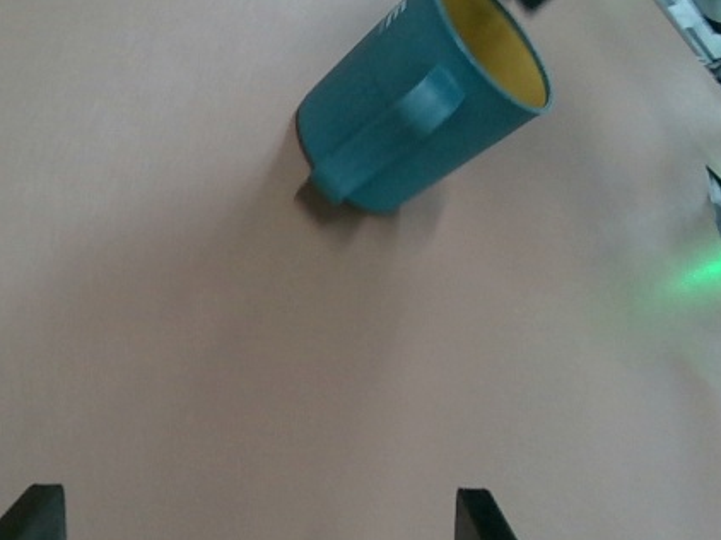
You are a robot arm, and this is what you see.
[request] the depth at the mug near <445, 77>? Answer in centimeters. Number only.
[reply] 26.5
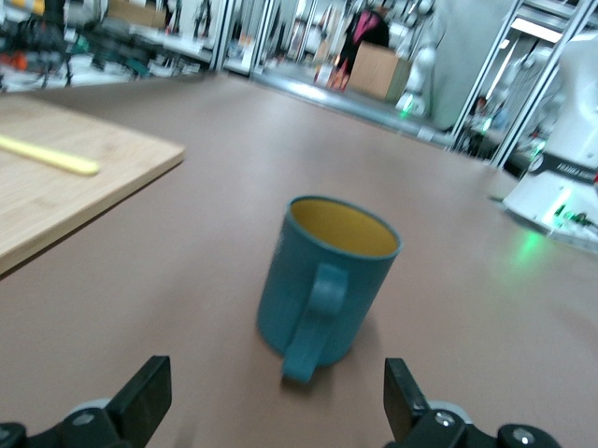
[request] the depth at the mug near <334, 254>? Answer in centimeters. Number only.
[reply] 20.3
